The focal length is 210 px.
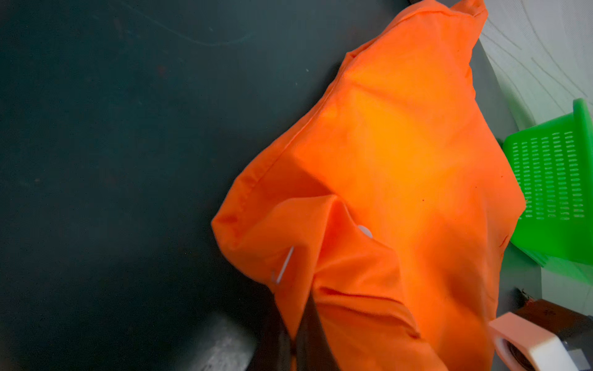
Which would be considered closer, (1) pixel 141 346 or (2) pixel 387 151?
(1) pixel 141 346

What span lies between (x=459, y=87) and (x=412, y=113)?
72 millimetres

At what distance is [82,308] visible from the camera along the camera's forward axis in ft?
0.231

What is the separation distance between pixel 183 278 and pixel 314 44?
0.487 feet

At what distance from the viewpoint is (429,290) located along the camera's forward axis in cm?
17.2

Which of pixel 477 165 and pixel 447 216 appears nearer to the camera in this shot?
pixel 447 216

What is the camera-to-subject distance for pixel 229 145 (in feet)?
0.338

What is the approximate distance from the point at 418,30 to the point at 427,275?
0.189 meters

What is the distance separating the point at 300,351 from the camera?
6.1cm

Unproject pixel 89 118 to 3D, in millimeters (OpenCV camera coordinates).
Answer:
(-75, -21, 76)

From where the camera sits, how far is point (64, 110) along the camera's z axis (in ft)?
0.238

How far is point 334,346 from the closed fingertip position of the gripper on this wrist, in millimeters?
31

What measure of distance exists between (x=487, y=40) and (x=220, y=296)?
564 millimetres

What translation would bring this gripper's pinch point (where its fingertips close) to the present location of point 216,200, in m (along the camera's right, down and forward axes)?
(-0.037, -0.042, 0.002)

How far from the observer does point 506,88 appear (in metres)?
0.447

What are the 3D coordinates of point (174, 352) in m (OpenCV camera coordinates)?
(-0.048, 0.064, 0.083)

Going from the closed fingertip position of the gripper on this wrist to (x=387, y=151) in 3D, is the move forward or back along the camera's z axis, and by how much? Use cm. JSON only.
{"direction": "forward", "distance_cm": 5.9}

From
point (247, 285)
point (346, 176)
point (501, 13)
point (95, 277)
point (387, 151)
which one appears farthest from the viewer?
point (501, 13)

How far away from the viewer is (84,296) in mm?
71

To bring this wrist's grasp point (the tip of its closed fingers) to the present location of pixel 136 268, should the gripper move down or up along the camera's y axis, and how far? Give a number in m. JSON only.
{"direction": "up", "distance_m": 0.019}

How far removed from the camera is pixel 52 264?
0.068 m

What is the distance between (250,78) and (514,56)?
21.76 inches

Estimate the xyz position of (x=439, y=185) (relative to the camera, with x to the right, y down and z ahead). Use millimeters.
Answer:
(132, 4, 189)

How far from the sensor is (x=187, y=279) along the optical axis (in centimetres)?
8.8

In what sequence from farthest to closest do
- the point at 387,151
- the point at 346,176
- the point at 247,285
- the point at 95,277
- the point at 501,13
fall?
the point at 501,13
the point at 387,151
the point at 346,176
the point at 247,285
the point at 95,277

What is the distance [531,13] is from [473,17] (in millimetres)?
257

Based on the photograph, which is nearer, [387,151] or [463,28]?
[387,151]
